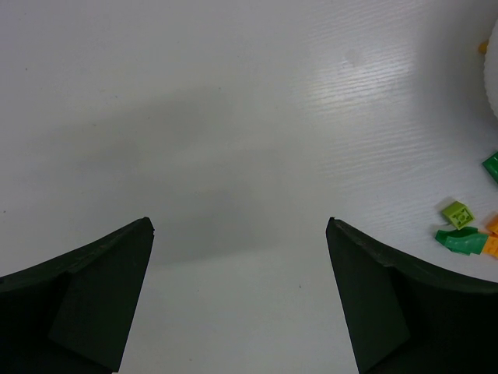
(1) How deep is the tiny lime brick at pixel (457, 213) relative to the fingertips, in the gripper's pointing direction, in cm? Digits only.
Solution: 6.3
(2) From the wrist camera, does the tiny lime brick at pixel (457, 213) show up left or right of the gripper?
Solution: right
